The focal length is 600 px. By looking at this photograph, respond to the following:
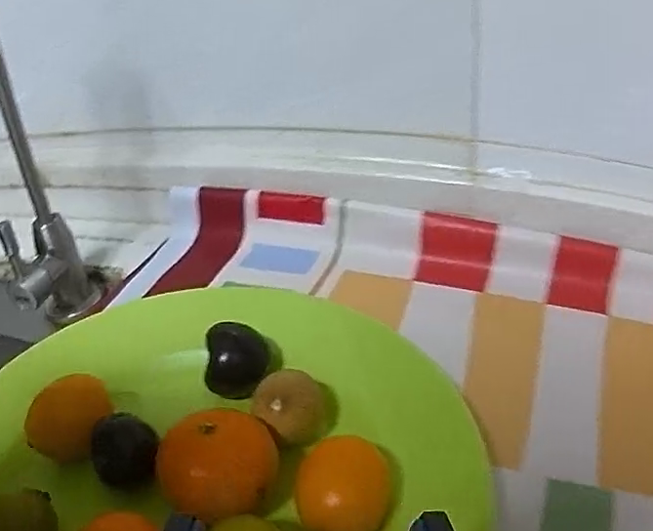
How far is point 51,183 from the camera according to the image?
16.17 inches

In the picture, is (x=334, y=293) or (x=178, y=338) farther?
(x=334, y=293)

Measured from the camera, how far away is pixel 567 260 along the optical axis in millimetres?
298

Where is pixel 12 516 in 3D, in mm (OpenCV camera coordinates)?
(-107, 81, 170)

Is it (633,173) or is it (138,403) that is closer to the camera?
(138,403)

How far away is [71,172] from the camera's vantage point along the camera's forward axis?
0.400 metres

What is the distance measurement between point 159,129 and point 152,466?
0.241 m

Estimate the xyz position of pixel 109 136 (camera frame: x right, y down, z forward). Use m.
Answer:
(-0.146, -0.092, 0.388)

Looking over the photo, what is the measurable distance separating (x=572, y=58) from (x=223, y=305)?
0.685ft

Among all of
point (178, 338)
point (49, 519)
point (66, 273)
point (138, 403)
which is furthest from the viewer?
point (66, 273)

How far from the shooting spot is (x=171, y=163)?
0.370 metres

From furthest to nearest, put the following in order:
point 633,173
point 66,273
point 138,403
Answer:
point 66,273
point 633,173
point 138,403

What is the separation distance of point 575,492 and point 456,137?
0.635 ft

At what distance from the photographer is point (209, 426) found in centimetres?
18.7

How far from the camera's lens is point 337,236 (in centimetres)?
34.0

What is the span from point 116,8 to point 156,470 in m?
0.283

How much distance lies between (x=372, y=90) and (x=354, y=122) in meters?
0.023

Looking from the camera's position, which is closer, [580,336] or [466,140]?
[580,336]

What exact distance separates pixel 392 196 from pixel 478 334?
94 millimetres

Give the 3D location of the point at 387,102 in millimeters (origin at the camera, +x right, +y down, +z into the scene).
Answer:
(33, -89, 318)

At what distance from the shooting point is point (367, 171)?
1.081ft

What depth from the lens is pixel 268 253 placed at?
0.345 metres

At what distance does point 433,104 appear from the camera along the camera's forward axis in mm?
310
